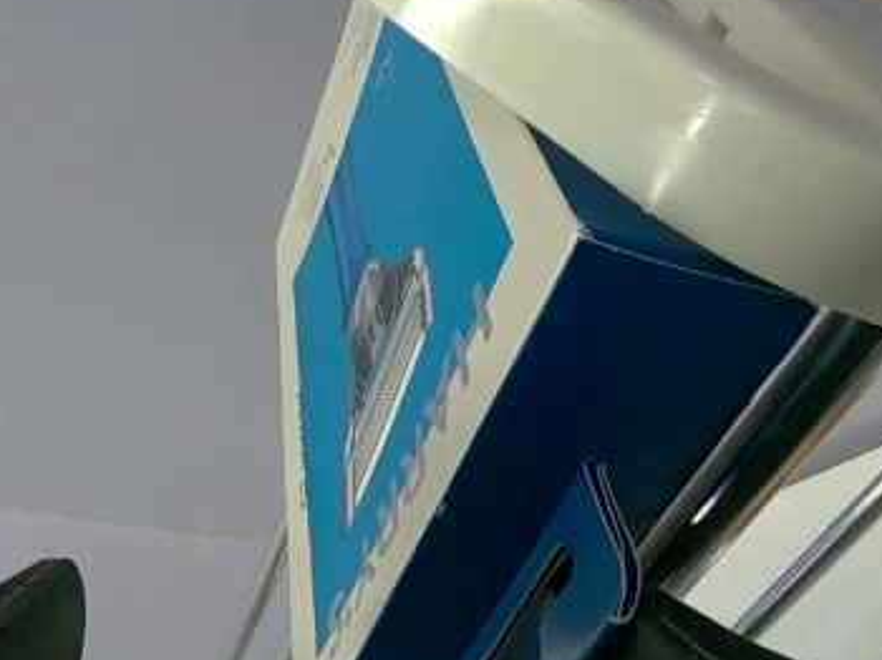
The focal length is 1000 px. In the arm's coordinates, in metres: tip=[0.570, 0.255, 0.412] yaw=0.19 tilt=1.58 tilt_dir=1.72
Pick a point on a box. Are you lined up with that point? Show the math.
Box: pixel (505, 343)
Going straight down, the gripper lands at: (371, 578)
Error right in the image: about 0.048 m
Error up in the image: about 0.003 m
Image right, in the arm's axes = (cos(yaw), sin(yaw)) = (cos(0.19), sin(0.19)) = (0.982, 0.189)
Image up, in the arm's axes = (-sin(yaw), cos(yaw)) = (-0.189, 0.982)
Move = error right * image right + error up * image up = 0.048 * (0.982, 0.189) + 0.003 * (-0.189, 0.982) = (0.047, 0.012) m
Goal = tip + move = (0.570, 0.255) + (0.047, 0.012) = (0.617, 0.267) m
Distance to move = sqrt(0.047^2 + 0.012^2) = 0.049 m
Lined up (within 0.02 m)? 0.049 >= 0.02, so no
